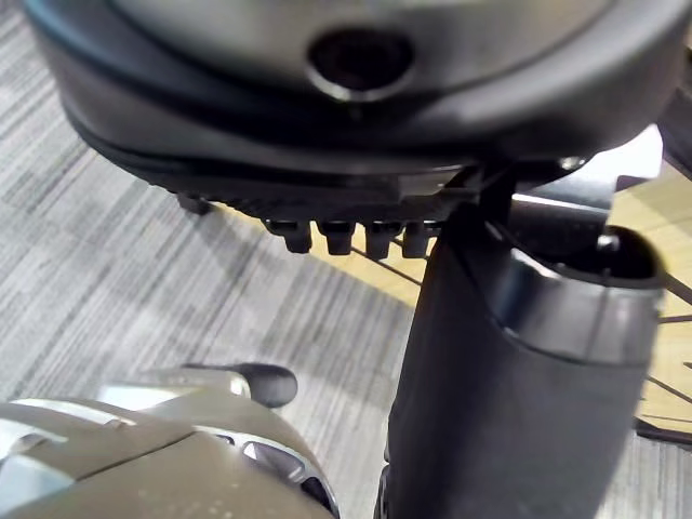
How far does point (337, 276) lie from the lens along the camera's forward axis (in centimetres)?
65.9

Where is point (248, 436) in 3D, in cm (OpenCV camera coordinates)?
(-5.5, 7.7, 15.8)

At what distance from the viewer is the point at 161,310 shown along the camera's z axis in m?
0.548

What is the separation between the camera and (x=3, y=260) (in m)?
0.488

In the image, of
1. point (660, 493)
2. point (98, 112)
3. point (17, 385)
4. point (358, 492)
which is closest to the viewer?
point (98, 112)

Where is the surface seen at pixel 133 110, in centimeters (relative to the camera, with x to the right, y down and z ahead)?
(-3.2, -2.3, 4.5)

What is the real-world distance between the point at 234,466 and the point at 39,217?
0.629 metres

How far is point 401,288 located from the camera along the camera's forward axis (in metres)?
0.657

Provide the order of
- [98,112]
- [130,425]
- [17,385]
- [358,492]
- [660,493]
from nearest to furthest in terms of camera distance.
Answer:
[98,112] < [130,425] < [17,385] < [358,492] < [660,493]

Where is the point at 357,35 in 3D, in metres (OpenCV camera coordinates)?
(0.000, -0.029, 0.038)

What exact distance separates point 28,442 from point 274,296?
49.4 centimetres

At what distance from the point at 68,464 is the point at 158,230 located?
0.543 m

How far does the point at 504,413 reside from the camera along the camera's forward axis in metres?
0.051

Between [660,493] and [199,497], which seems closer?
[199,497]

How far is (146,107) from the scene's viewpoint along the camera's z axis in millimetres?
44

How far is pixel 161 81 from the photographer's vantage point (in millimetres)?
42

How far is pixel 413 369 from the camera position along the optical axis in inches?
2.68

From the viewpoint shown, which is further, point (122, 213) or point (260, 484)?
point (122, 213)

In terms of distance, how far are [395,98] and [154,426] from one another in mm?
156

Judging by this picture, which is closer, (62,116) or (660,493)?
(62,116)

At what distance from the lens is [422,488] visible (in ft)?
0.214

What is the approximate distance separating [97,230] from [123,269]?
7.7 centimetres

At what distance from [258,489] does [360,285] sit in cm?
56.0
